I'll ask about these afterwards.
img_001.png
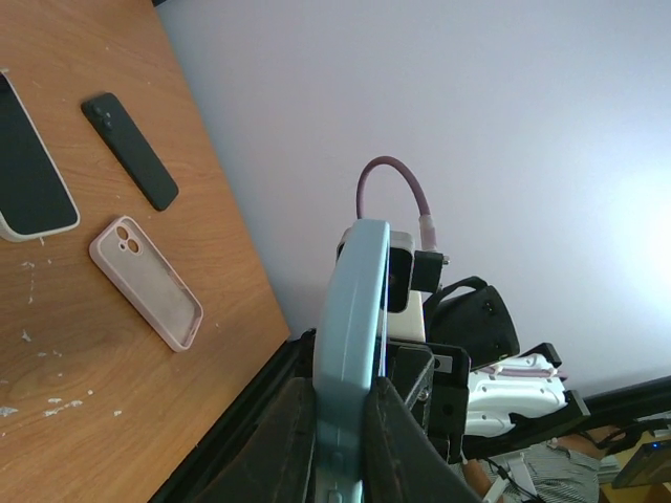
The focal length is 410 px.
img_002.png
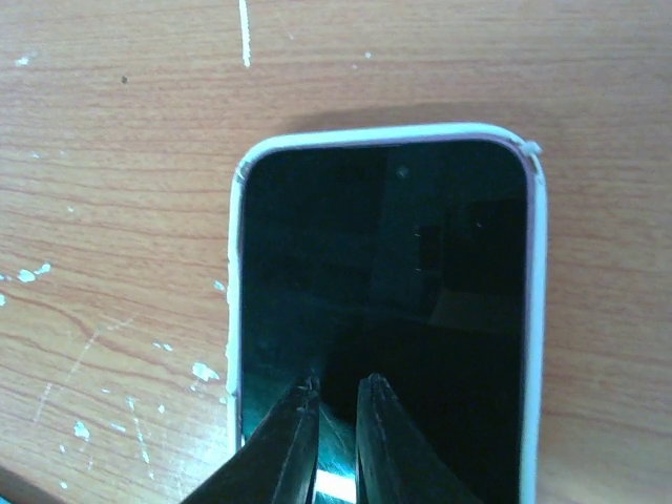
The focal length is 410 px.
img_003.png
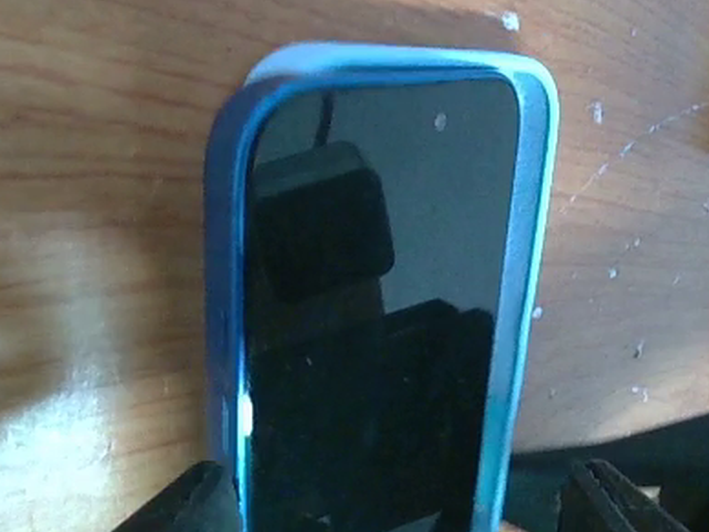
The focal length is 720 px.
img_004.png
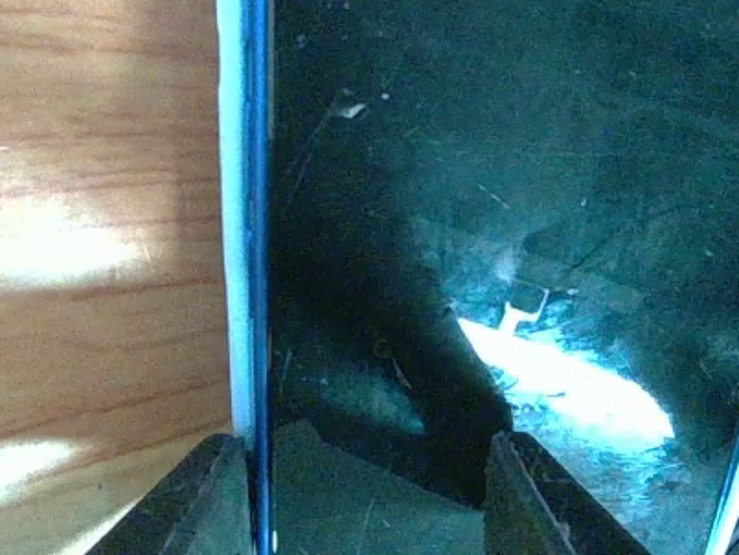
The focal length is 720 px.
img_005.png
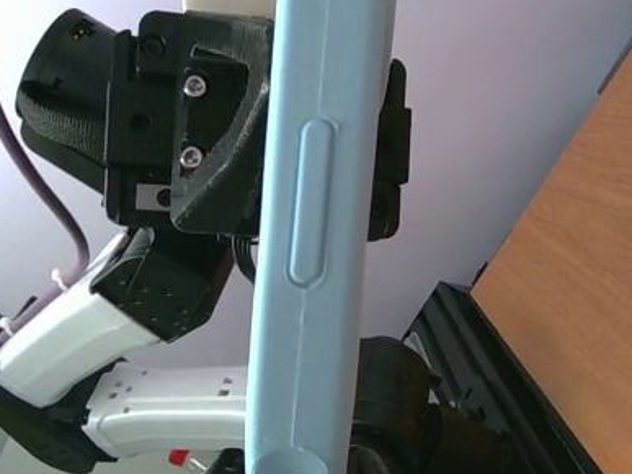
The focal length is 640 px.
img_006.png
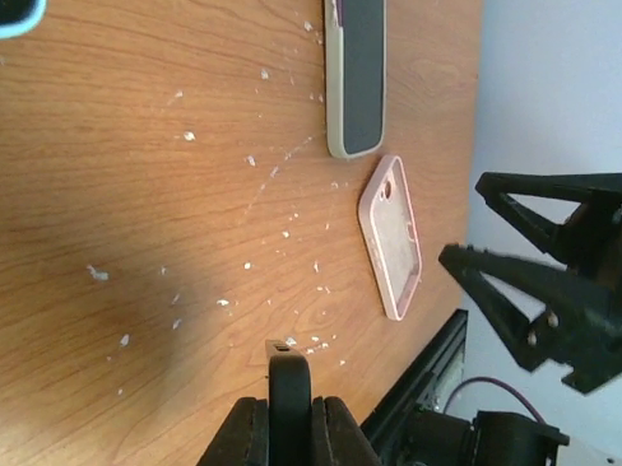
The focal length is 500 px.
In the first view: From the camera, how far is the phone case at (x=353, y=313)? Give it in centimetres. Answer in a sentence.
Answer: It's roughly 8.5 cm from the lens.
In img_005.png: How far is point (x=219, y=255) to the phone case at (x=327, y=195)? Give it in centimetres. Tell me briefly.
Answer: Just about 26.6 cm.
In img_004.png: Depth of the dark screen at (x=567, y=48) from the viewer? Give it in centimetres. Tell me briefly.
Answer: Roughly 8.2 cm from the viewpoint.
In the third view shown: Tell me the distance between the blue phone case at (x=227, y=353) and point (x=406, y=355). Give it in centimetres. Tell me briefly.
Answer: About 4.1 cm.
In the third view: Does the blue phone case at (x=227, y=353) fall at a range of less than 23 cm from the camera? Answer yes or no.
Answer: Yes
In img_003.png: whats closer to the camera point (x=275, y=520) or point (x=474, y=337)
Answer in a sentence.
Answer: Point (x=275, y=520) is the nearer one.
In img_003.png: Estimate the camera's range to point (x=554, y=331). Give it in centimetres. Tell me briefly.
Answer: 20.2 cm or so.
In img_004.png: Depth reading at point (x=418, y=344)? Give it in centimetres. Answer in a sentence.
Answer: The depth is 9.4 cm.
